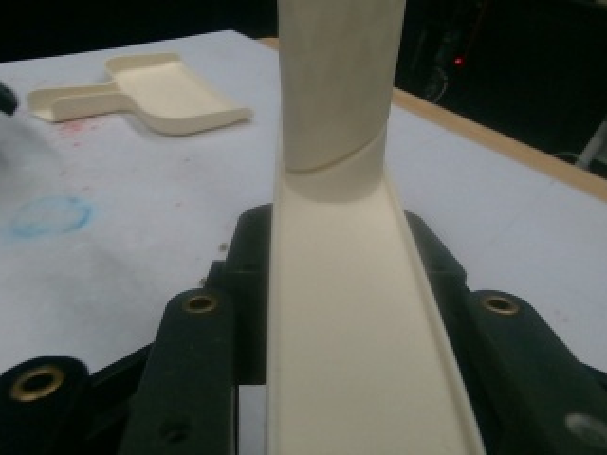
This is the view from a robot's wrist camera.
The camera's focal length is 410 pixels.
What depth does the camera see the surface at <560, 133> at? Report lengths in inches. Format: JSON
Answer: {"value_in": 60.3}
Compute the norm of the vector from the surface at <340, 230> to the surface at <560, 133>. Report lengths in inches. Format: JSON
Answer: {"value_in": 69.1}
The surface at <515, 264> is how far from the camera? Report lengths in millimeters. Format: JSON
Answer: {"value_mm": 304}
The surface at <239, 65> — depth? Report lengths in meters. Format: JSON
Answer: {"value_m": 0.541}
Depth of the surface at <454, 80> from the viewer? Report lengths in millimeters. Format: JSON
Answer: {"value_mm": 1817}
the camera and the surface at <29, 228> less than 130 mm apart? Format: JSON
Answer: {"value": false}
